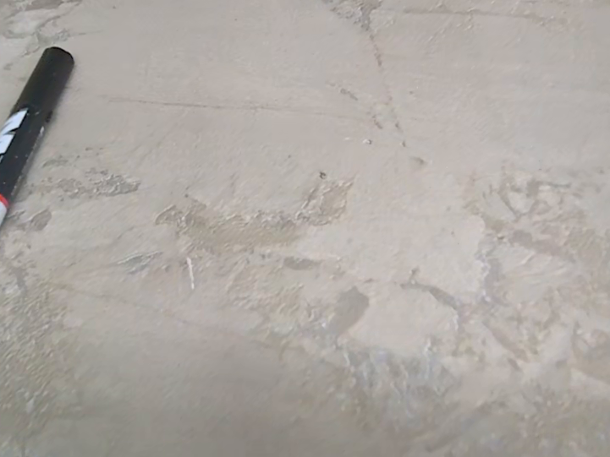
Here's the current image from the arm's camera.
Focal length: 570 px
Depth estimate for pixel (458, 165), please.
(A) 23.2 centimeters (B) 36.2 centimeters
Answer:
(A)
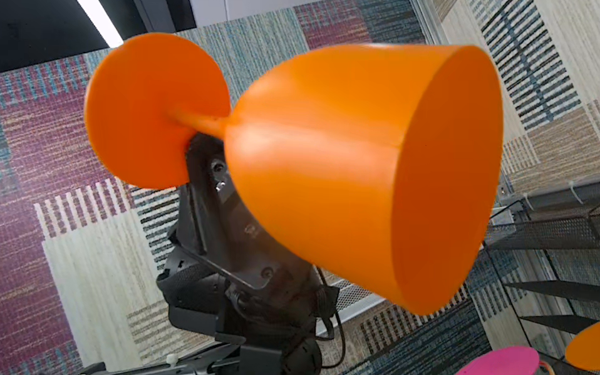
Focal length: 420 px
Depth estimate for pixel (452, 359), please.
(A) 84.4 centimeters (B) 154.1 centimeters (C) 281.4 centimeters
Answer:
(A)
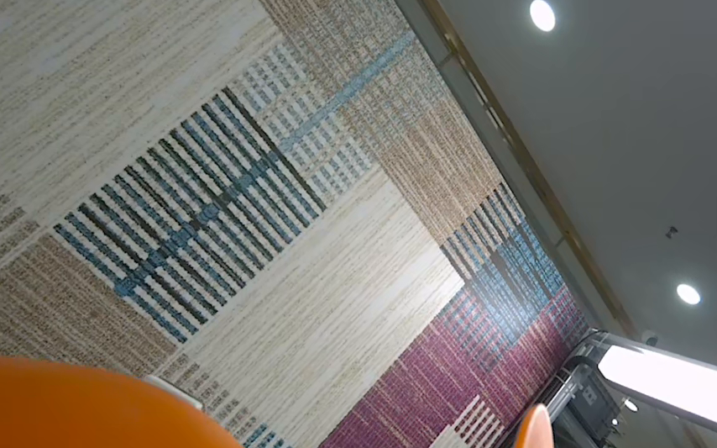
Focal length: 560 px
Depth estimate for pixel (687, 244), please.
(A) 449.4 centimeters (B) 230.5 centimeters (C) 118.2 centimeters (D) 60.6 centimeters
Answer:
(B)
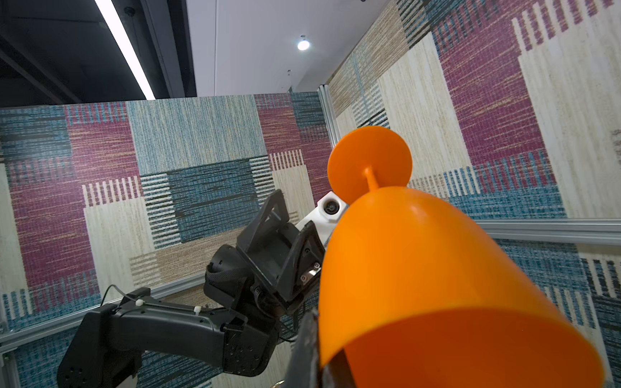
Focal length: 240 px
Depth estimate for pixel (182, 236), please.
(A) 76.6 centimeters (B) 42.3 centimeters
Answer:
(A)
